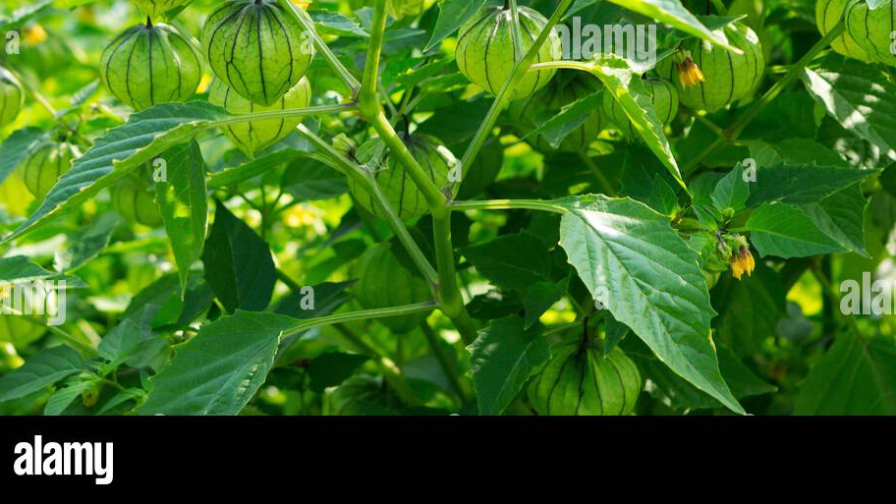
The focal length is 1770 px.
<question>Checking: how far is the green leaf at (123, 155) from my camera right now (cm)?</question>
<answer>61.0 centimetres, roughly.</answer>
